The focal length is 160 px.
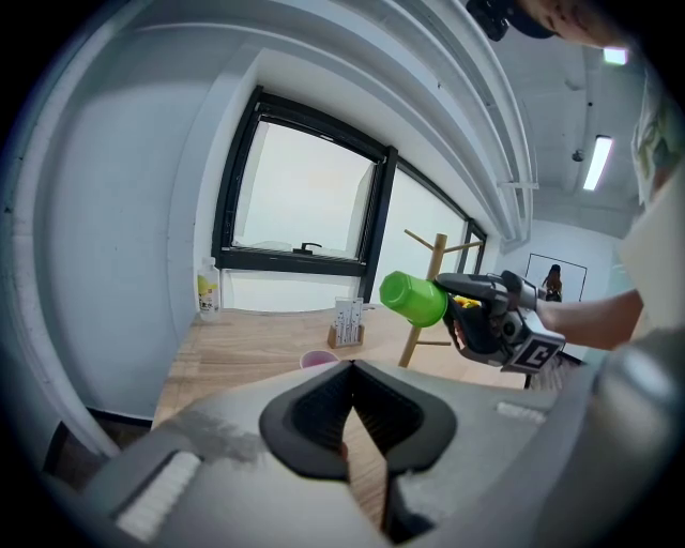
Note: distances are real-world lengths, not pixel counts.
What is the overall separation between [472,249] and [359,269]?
86.94 inches

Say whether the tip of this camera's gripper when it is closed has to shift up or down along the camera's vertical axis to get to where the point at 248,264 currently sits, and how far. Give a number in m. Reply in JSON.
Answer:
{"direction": "up", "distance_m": 0.119}

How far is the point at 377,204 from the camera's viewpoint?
1014mm

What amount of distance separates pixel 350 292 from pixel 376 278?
0.233 m

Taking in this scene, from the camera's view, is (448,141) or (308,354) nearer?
(308,354)

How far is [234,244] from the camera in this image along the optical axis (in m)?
0.716

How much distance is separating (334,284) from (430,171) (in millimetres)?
1206

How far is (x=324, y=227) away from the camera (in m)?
0.963

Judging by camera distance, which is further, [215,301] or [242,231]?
[242,231]

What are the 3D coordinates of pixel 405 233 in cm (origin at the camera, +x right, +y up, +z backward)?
(49.1, 37.0, -128.1)

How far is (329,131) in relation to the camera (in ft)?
2.356

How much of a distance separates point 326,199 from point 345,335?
0.801 meters

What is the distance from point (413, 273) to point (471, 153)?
1186 mm

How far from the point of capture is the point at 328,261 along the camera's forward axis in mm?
966

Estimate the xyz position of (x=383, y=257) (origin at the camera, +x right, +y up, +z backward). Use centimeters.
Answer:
(28.6, 15.8, -121.2)

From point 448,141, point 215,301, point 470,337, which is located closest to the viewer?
point 470,337

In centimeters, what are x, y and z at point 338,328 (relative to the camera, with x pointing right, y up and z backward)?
(-2.2, -14.3, -44.6)

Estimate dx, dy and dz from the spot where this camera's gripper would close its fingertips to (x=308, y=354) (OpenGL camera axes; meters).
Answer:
(-0.081, -0.095, -0.179)

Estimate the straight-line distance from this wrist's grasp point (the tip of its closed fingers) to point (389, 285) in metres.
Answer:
0.109

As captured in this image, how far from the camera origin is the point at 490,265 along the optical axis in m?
2.229

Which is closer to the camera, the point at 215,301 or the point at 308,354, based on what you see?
the point at 308,354

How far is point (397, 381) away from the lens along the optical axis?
7.7cm

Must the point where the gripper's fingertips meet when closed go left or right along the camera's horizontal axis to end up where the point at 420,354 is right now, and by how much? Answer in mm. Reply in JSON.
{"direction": "right", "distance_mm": 220}

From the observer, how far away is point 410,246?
4.411 ft

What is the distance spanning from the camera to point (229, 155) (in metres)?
0.523

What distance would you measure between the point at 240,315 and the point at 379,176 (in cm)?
112.2

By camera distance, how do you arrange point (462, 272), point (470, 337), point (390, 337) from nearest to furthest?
point (470, 337), point (390, 337), point (462, 272)
